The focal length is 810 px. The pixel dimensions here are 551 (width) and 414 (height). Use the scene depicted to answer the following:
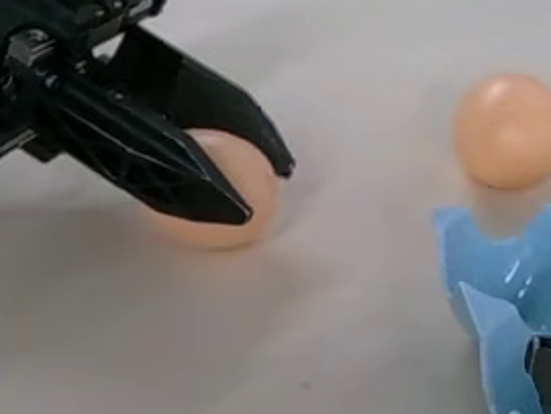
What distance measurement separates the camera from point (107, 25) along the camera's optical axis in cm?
26.8

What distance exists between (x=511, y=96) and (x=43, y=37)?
165 mm

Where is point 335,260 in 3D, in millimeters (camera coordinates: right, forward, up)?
(20, 277, -18)

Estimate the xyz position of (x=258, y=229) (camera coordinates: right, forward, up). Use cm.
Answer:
(-0.6, 27.9, -0.8)

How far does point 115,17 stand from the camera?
273 mm

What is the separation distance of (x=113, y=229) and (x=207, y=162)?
56 millimetres

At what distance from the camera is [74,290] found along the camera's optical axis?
0.26m

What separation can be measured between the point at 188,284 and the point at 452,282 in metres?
0.08

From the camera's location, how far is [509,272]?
0.26 metres

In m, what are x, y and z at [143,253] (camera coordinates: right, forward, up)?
(-0.045, 0.276, -0.016)

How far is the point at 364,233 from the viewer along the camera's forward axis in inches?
11.41

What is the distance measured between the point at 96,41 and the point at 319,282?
107mm

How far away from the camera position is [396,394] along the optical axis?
229 mm

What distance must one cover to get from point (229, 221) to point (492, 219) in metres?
0.10

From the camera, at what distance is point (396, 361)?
240 mm

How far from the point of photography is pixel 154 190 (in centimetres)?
25.2

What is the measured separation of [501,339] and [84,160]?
0.448 ft

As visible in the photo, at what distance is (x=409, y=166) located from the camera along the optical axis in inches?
12.84
